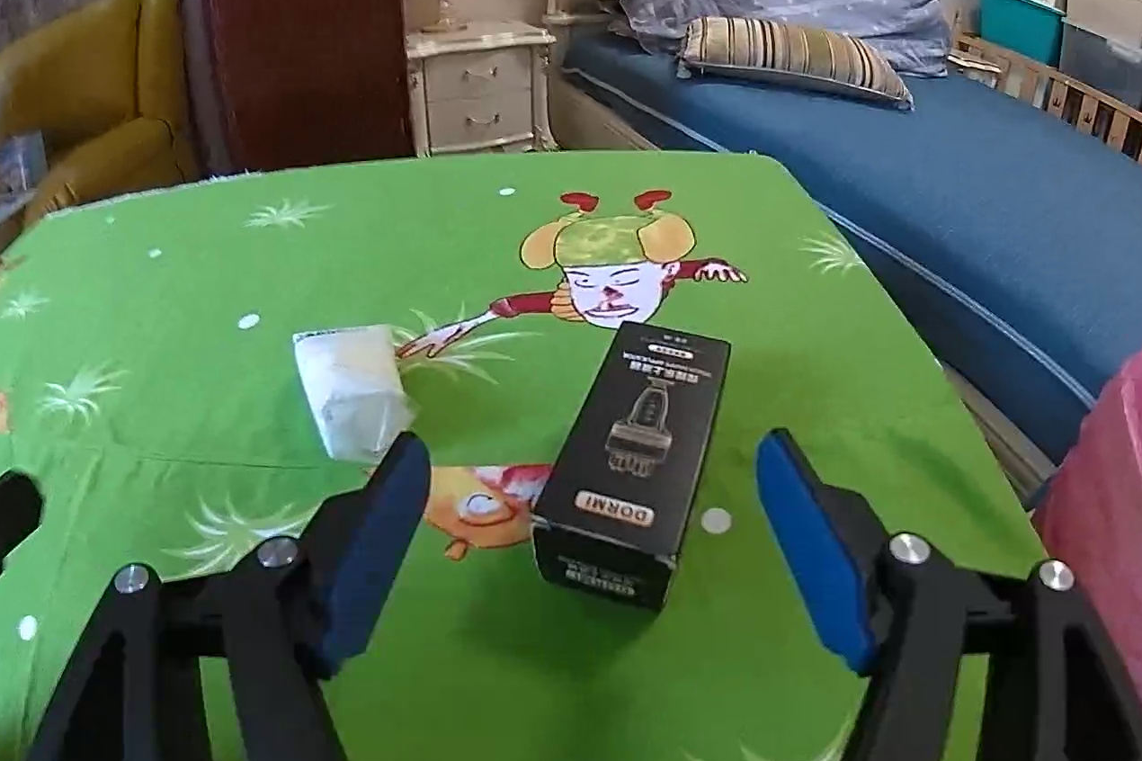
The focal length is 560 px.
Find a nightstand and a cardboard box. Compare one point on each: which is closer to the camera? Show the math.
Nightstand: pixel (478, 79), depth ≈ 152.2 cm
Cardboard box: pixel (613, 509), depth ≈ 13.1 cm
Comparison: 13.1 < 152.2
Answer: cardboard box
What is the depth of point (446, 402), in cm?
21.7
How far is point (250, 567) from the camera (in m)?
0.065
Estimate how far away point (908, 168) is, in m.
0.801
